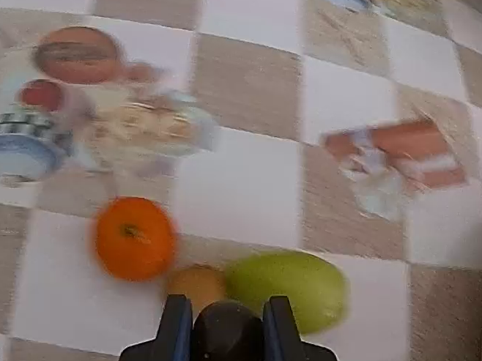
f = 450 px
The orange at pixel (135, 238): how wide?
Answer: The real-world width of the orange at pixel (135, 238) is close to 3.6 cm.
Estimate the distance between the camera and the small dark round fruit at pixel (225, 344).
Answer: Seen from the camera, the small dark round fruit at pixel (225, 344) lies at a depth of 11.5 cm.
